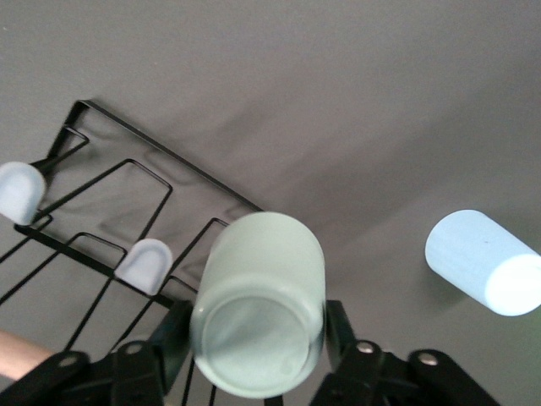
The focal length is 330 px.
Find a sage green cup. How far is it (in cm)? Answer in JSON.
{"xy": [258, 320], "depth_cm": 12.7}
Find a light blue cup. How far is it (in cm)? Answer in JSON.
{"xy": [487, 263], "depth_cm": 26.4}
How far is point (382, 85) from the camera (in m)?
0.283
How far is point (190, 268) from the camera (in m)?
0.318
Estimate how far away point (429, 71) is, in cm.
28.3
